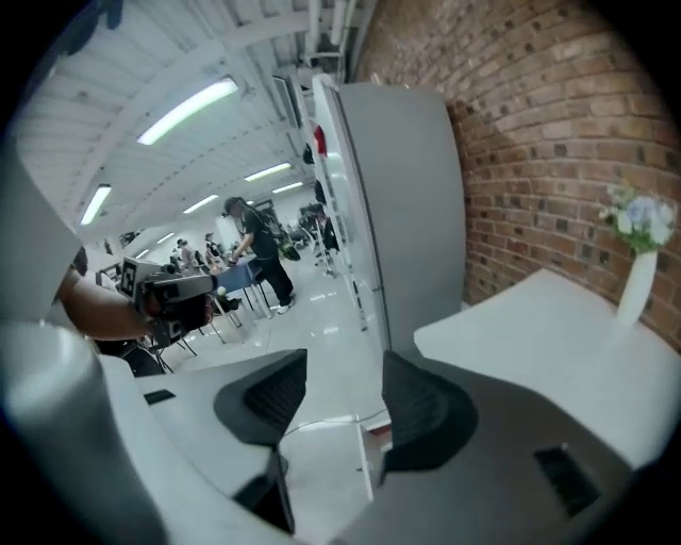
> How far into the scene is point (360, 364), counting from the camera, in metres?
1.111 metres
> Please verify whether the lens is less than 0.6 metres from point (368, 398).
nope
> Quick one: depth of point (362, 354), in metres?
1.186 metres
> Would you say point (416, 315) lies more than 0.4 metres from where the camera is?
yep
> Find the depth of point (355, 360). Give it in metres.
1.156 metres
